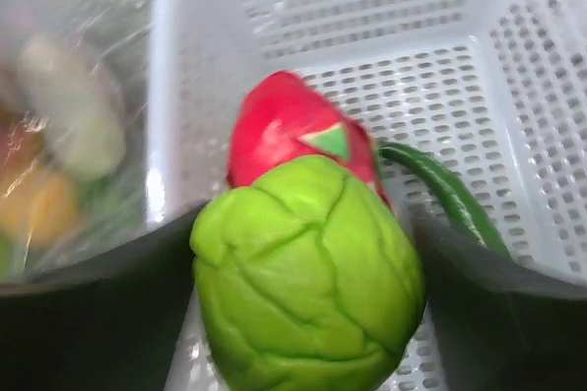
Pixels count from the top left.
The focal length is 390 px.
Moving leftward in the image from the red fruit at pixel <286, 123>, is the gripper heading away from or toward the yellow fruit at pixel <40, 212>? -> toward
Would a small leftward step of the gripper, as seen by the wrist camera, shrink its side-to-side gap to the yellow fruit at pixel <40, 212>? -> yes
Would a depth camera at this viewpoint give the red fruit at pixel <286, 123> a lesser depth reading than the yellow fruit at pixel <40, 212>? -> yes
